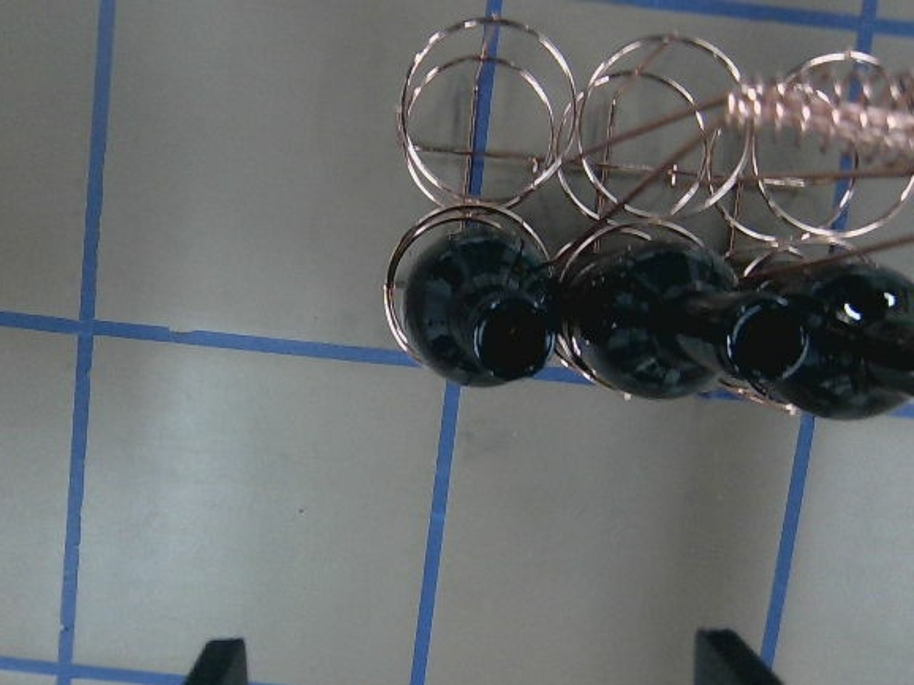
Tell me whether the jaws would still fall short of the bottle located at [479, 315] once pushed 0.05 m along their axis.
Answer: yes
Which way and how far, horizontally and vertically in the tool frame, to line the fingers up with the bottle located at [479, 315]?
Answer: right by 0.009 m and up by 0.072 m
